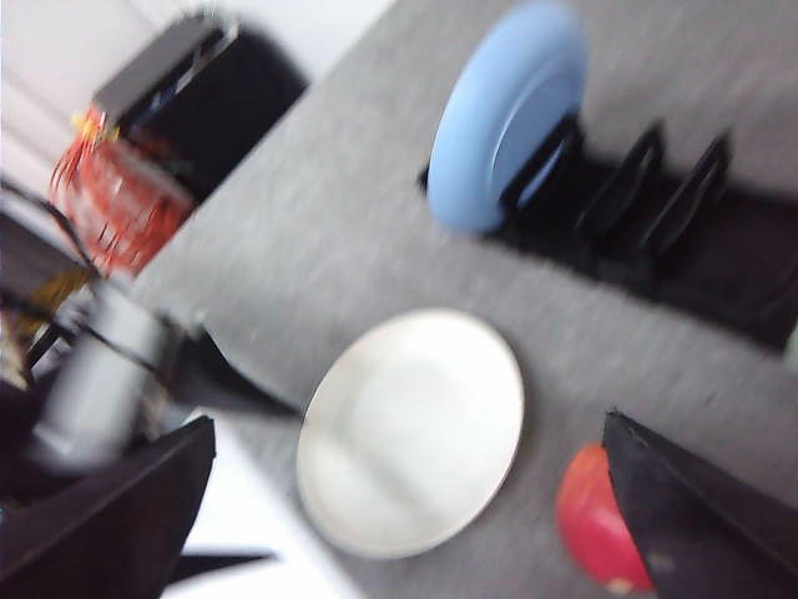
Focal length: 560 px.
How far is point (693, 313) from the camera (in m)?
0.40
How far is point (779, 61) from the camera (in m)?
0.49
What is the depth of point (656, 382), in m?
0.39
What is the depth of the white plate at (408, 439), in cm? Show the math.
Actual size: about 20.4 cm
Edge pixels: (351, 551), (469, 316)
Size in the image = sqrt((469 - 351)^2 + (551 - 316)^2) = 263 px
Depth = focal length * actual size / size in the image = 560 * 20.4 / 263 = 43.4 cm
